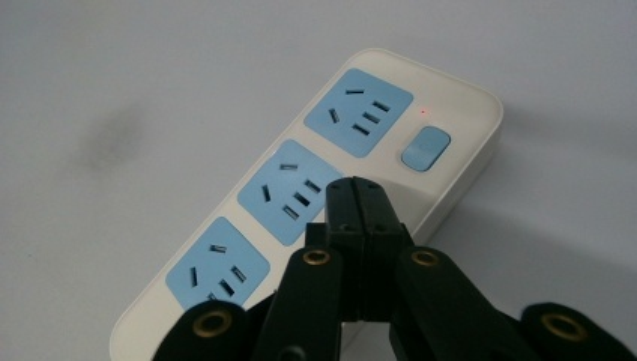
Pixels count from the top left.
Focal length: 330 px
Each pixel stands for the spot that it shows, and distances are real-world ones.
The spot at pixel 310,48 from the spot at pixel 63,286, distance? Tell me briefly.
Answer: About 7.7 in apart.
How far from the camera would you say the spot at pixel 622,218 is? Tell me briefly.
Answer: It's roughly 4.4 in from the lens.
The spot at pixel 520,44 vs the spot at pixel 505,197: is the first one farther from the camera? True or false?
Answer: True
What depth would a depth sensor at the camera report for the spot at pixel 310,48? Tell me briefly.
Answer: It's 7.7 in away.
